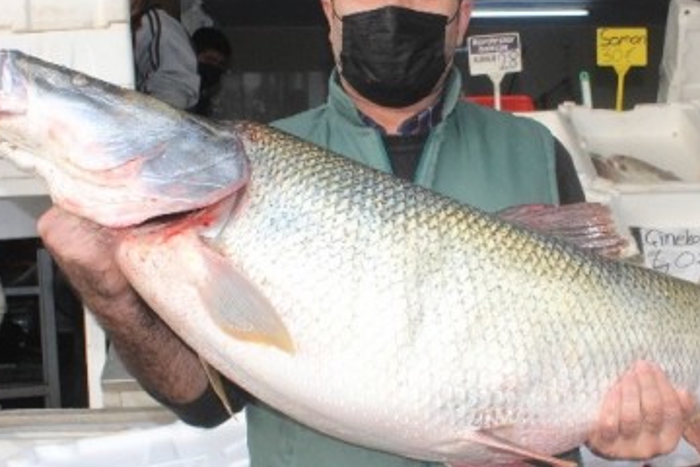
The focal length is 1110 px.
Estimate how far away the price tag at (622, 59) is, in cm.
379.0
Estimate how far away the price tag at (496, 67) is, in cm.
361.3
